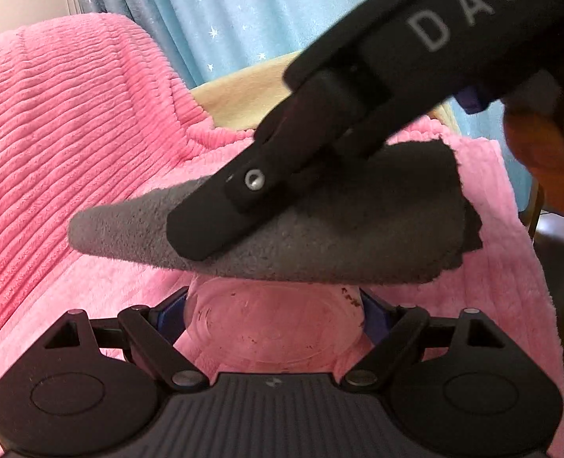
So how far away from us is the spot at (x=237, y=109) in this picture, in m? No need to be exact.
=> about 0.58 m
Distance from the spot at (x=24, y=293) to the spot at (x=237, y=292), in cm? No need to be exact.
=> about 40 cm
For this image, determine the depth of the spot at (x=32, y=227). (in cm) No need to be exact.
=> about 33 cm
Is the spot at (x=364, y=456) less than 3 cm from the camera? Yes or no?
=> no
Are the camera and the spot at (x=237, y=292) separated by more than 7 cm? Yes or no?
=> yes
